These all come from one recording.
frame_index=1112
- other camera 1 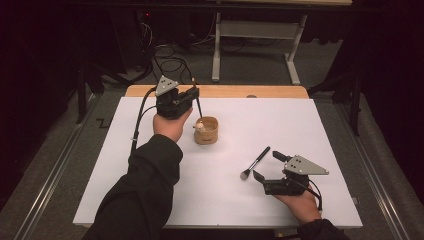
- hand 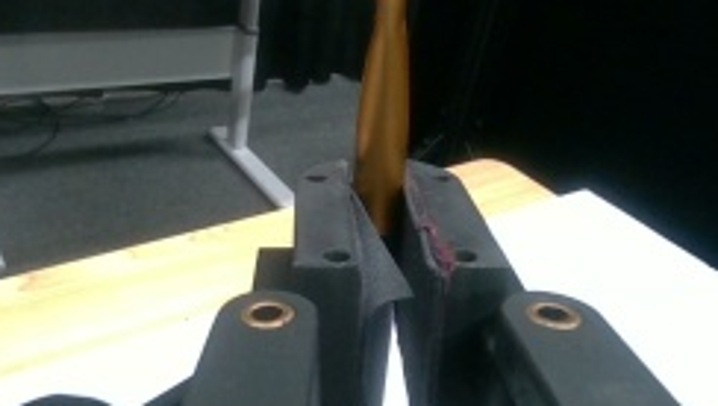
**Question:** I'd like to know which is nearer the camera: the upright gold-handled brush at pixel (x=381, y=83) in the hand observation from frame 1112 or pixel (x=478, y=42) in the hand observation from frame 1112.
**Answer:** upright gold-handled brush at pixel (x=381, y=83) in the hand observation from frame 1112

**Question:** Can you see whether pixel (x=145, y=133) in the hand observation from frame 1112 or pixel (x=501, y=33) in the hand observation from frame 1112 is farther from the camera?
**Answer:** pixel (x=145, y=133) in the hand observation from frame 1112

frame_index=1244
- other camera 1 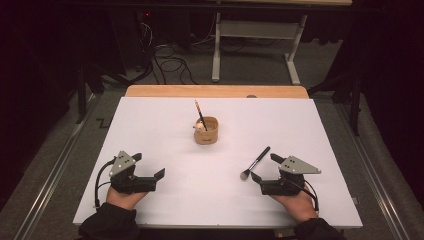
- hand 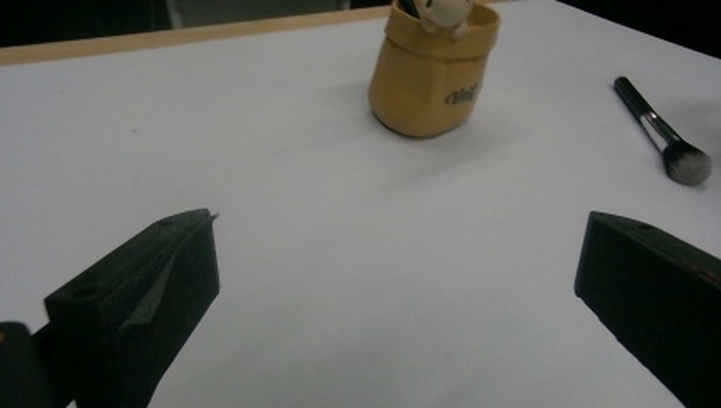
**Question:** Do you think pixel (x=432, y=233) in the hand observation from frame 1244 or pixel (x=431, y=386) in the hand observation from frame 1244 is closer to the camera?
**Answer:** pixel (x=431, y=386) in the hand observation from frame 1244

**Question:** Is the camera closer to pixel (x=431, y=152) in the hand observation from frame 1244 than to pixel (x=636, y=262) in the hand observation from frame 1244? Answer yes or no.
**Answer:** No.

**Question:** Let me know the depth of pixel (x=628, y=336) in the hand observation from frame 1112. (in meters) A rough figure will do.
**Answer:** 0.4

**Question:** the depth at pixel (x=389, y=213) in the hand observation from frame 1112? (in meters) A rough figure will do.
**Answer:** 0.1

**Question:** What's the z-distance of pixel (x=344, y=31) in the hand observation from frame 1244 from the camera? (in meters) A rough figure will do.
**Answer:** 0.4

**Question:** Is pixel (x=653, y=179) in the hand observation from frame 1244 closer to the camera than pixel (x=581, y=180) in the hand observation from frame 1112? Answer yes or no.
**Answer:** Yes.

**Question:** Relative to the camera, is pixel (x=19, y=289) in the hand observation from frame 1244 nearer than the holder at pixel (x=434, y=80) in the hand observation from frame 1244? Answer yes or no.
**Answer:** Yes.

